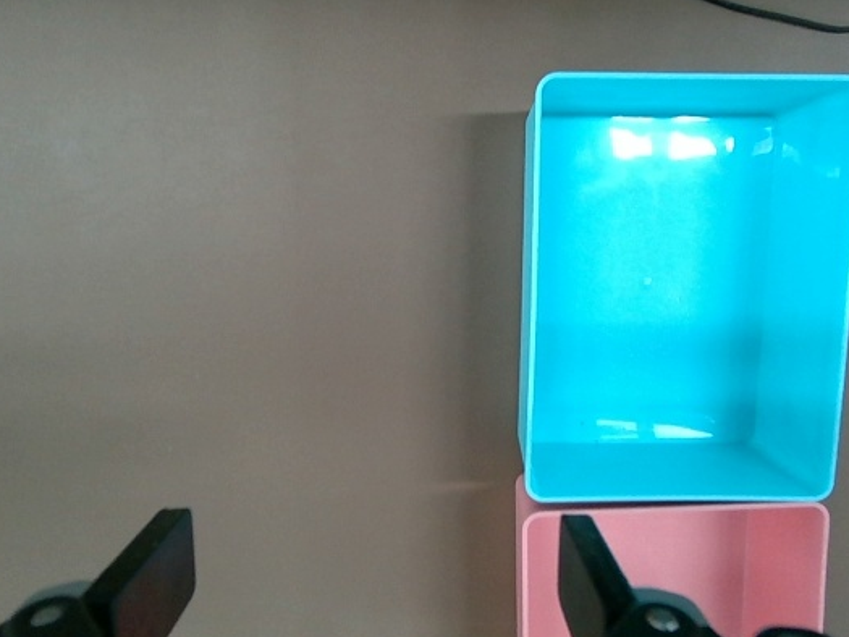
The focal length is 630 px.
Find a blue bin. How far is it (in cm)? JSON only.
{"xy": [689, 236], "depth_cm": 55.3}
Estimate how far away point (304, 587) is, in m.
0.595
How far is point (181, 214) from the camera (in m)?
0.550
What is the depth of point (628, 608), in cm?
11.1
